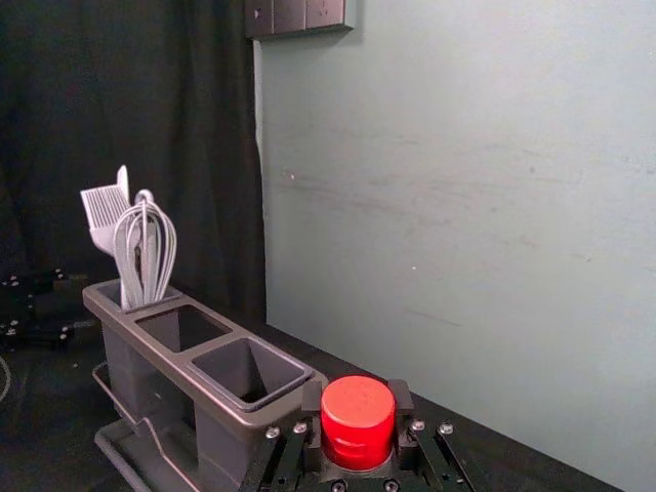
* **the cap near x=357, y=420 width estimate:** 1.0in.
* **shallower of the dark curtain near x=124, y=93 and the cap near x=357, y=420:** The cap.
